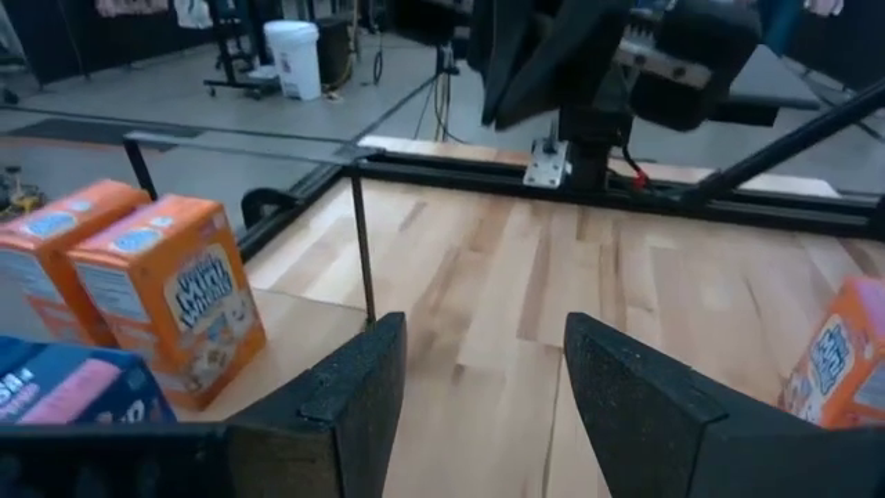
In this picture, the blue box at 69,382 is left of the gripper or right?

Left

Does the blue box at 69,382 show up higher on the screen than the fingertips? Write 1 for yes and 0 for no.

0

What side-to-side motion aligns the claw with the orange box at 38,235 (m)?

0.237 metres to the left

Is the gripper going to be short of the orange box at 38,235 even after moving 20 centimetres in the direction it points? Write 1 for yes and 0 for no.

0

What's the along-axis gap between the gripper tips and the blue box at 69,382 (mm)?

36 millimetres

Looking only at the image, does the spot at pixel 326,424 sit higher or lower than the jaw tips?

Lower

